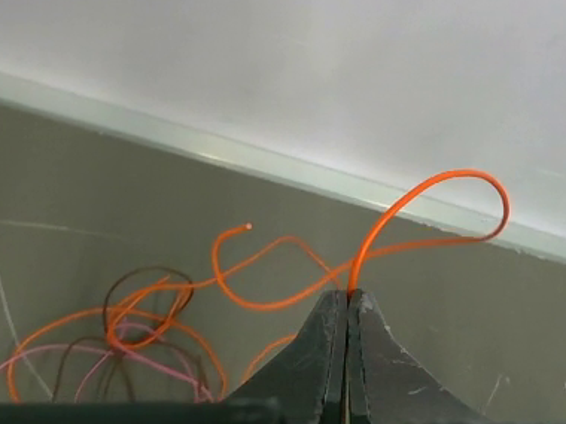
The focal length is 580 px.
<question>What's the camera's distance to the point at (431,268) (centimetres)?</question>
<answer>Measured from the camera, the point at (431,268) is 48.3 centimeters away.</answer>
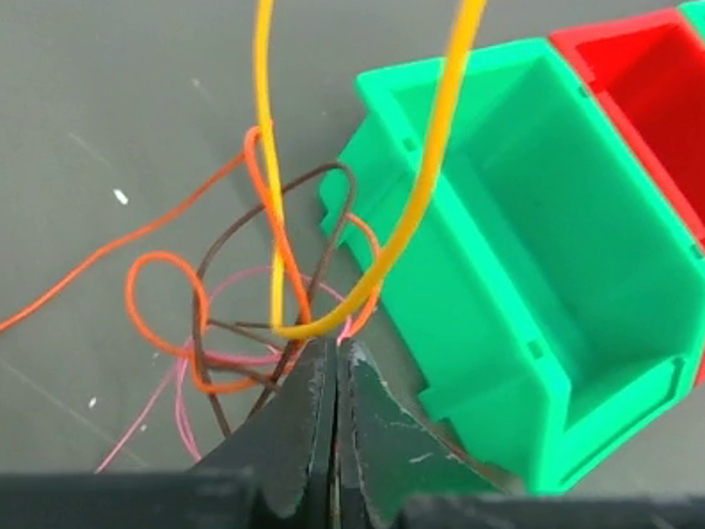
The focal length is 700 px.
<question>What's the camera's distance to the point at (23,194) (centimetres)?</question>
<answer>Measured from the camera, the point at (23,194) is 27.7 centimeters away.</answer>
